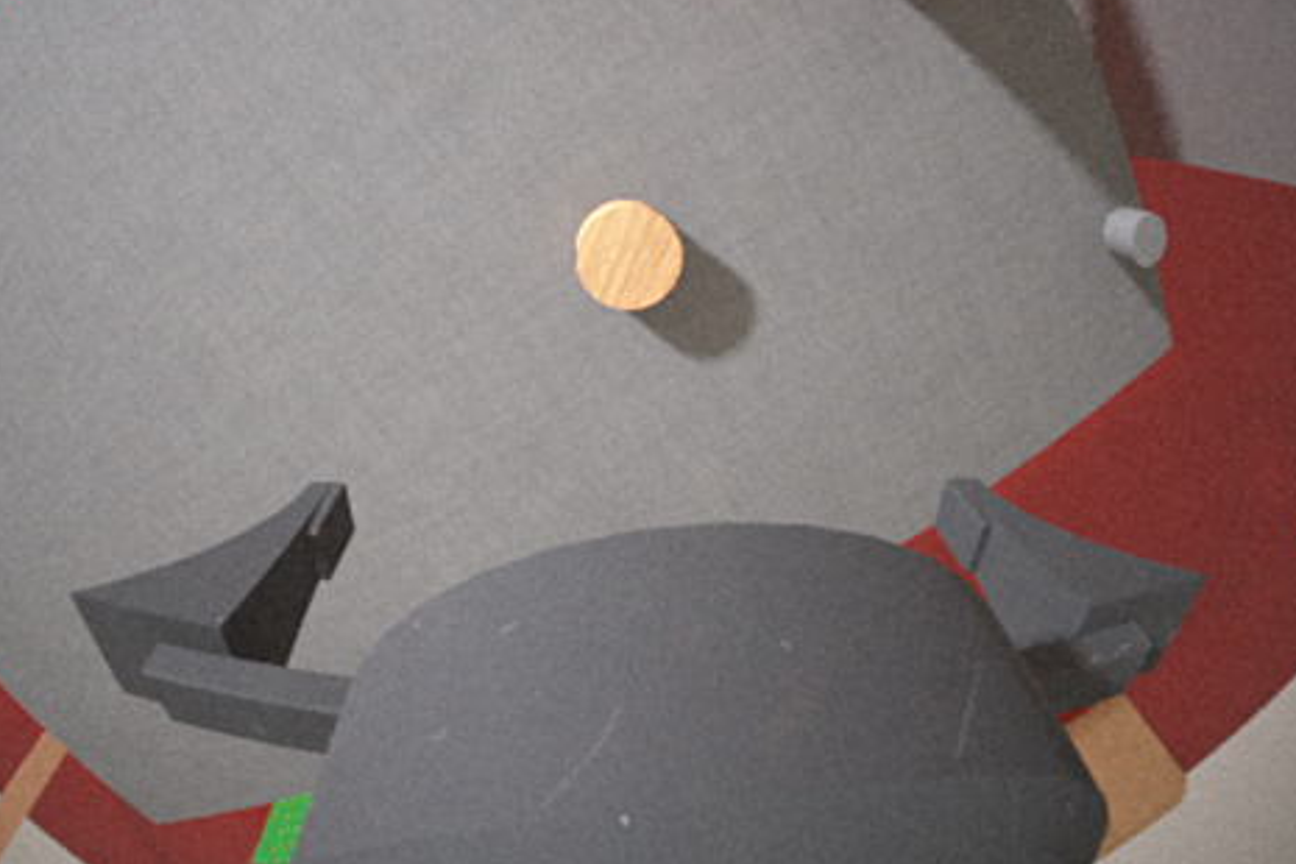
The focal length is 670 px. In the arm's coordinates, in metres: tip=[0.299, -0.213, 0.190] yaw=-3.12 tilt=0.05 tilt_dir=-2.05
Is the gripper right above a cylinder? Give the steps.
Cylinder: pixel (628, 255)
Spot straight below the gripper: (609, 261)
Error right in the picture ≈ 0.009 m
Error up in the picture ≈ 0.003 m
Picture right, in the arm's axes = (cos(yaw), sin(yaw)) = (cos(-3.12), sin(-3.12)) = (-1.000, -0.022)
Picture up, in the arm's axes = (-sin(yaw), cos(yaw)) = (0.022, -1.000)
Move = error right × picture right + error up × picture up = 0.009 × (-1.000, -0.022) + 0.003 × (0.022, -1.000) = (-0.009, -0.003) m
New position = tip + move = (0.299, -0.213) + (-0.009, -0.003) = (0.290, -0.216) m
Distance to move = √((-0.009)² + (-0.003)²) = 0.009 m
Lined up (within 0.02 m)? 0.009 < 0.02, so yes
